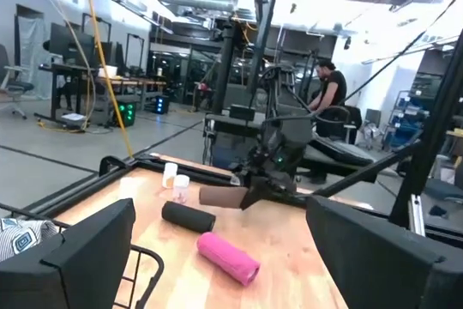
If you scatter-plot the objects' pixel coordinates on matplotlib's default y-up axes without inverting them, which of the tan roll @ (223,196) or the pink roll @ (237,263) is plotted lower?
the tan roll
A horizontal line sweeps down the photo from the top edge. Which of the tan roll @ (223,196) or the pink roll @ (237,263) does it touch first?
the tan roll
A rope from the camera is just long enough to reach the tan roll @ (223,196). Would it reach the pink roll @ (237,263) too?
yes
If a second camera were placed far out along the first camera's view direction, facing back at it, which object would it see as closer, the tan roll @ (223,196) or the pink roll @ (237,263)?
the tan roll
